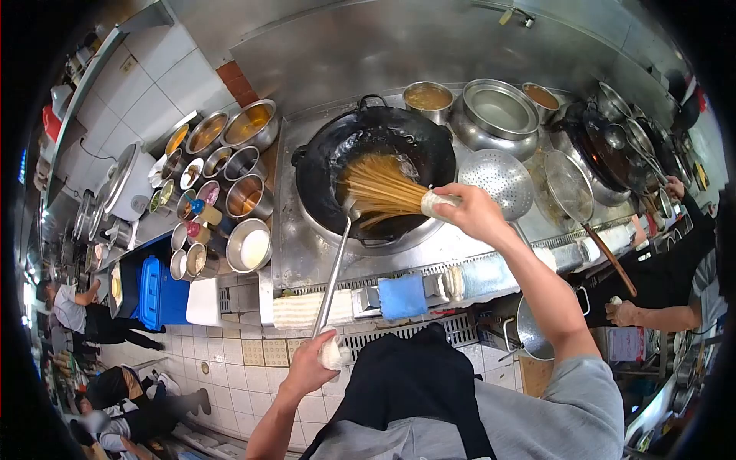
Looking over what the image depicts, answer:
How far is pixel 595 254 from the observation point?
526 millimetres

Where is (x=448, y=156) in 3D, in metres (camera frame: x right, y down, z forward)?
(0.201, -0.236, 0.595)

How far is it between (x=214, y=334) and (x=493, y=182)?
7.023 feet

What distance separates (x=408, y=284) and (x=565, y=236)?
2.016 ft

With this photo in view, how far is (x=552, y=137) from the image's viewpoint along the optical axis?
73.9 cm

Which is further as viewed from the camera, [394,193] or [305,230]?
[305,230]

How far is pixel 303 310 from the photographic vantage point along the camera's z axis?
2.052 feet

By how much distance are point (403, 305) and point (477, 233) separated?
1.051ft

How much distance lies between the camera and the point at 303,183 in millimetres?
676

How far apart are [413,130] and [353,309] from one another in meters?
0.568

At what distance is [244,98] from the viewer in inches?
33.68

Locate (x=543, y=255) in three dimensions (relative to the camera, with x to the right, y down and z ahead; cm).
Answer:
(47.3, 3.7, 53.9)

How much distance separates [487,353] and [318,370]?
3.977 ft

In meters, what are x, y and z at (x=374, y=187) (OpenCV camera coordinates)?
(-0.002, -0.116, 0.484)

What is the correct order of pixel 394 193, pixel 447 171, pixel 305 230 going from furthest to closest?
pixel 305 230, pixel 447 171, pixel 394 193

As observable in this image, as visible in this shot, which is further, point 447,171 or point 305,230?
point 305,230

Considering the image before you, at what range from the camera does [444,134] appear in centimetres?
60.4

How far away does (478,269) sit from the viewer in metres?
0.555

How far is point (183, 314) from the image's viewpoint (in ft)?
3.490

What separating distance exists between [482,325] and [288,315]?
776mm

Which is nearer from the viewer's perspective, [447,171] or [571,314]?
[571,314]

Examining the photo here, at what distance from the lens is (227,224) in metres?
0.759

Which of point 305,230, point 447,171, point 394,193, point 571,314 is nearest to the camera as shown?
point 571,314
